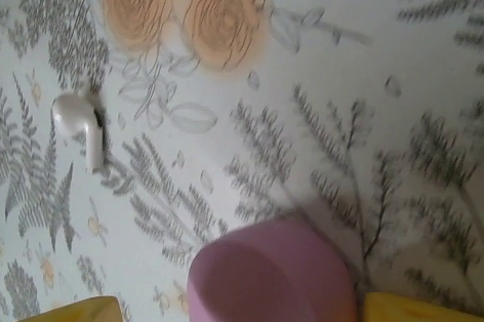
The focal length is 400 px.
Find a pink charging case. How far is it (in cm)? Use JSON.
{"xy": [275, 316], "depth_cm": 8.5}
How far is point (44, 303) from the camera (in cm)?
24.0
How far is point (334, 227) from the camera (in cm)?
10.1
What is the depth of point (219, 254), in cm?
9.3
